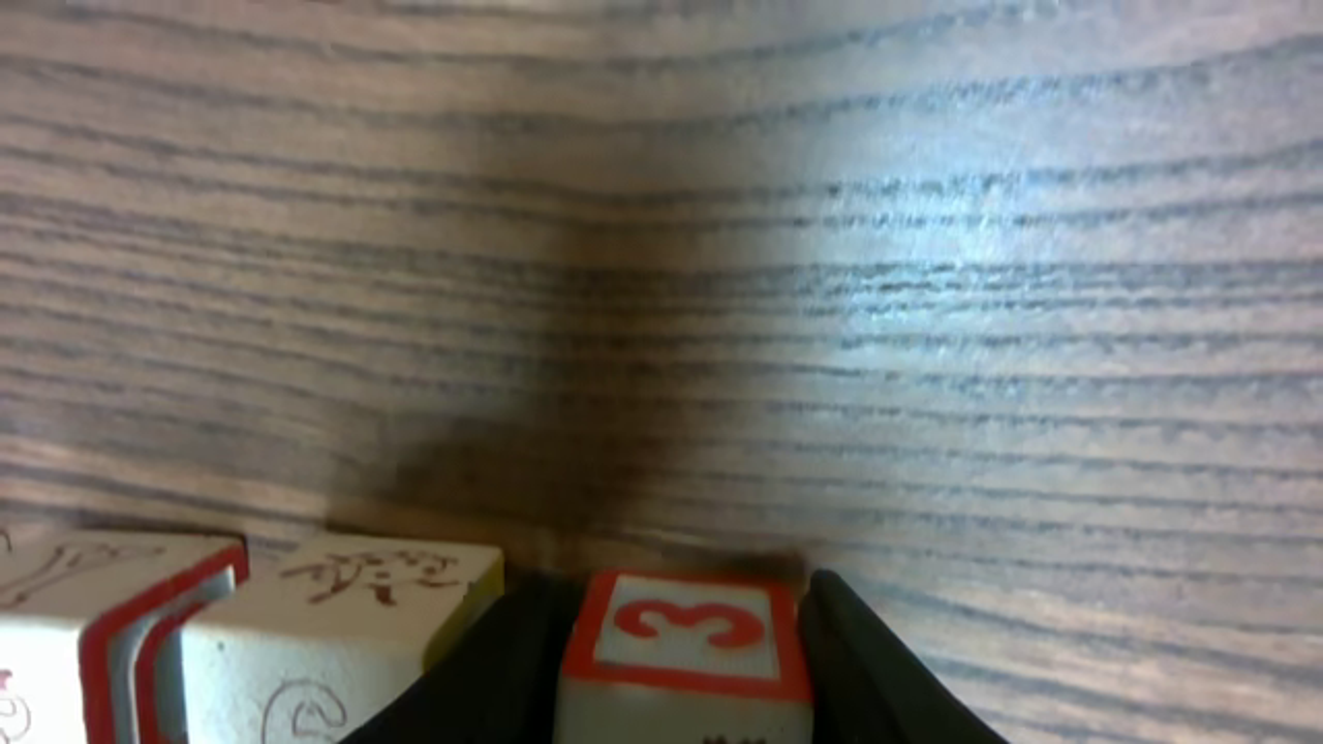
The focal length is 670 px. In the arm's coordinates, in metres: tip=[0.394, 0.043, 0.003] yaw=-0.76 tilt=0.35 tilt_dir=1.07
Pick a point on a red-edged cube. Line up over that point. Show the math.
Red-edged cube: pixel (683, 672)
Spot straight below the gripper: (656, 610)
Error right in the image ~ 0.005 m
Error up in the image ~ 0.003 m
Image right, in the arm's axes = (cos(yaw), sin(yaw)) = (cos(-0.76), sin(-0.76)) = (0.725, -0.689)
Image up, in the arm's axes = (-sin(yaw), cos(yaw)) = (0.689, 0.725)
Move = error right * image right + error up * image up = 0.005 * (0.725, -0.689) + 0.003 * (0.689, 0.725) = (0.006, -0.001) m
Goal = tip + move = (0.394, 0.043) + (0.006, -0.001) = (0.400, 0.042) m
Length of the move = sqrt(0.006**2 + (-0.001)**2) = 0.006 m
Lined up to begin with (within 0.02 m)? 0.006 < 0.02, so yes
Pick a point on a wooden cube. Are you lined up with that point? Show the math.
Wooden cube: pixel (304, 652)
Spot straight below the gripper: (656, 610)
Error right in the image ~ -0.040 m
Error up in the image ~ 0.002 m
Image right, in the arm's axes = (cos(yaw), sin(yaw)) = (cos(-0.76), sin(-0.76)) = (0.725, -0.689)
Image up, in the arm's axes = (-sin(yaw), cos(yaw)) = (0.689, 0.725)
Move = error right * image right + error up * image up = -0.040 * (0.725, -0.689) + 0.002 * (0.689, 0.725) = (-0.028, 0.029) m
Goal = tip + move = (0.394, 0.043) + (-0.028, 0.029) = (0.366, 0.072) m
Length of the move = sqrt((-0.028)**2 + 0.029**2) = 0.040 m
Lined up (within 0.02 m)? 0.040 >= 0.02, so no
